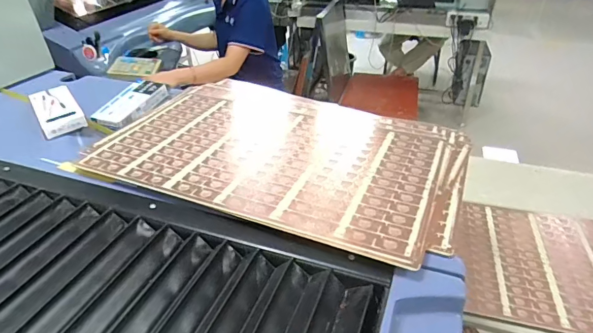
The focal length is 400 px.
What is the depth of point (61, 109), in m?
0.75
